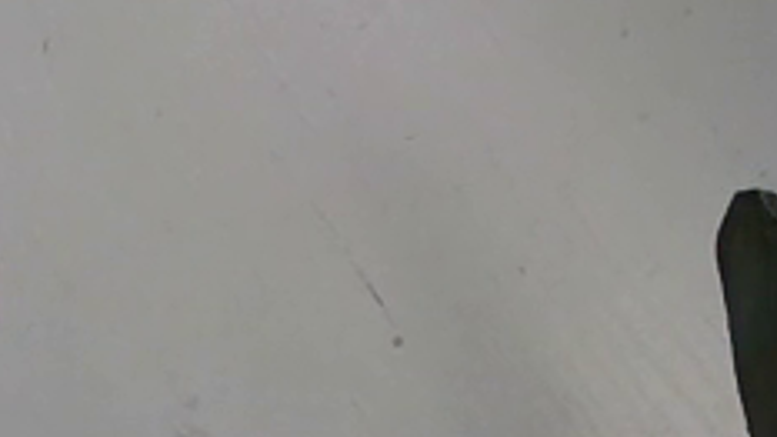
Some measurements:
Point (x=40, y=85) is 0.0 inches above the table.
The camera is 12.4 inches above the table.
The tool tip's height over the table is 6.8 inches.
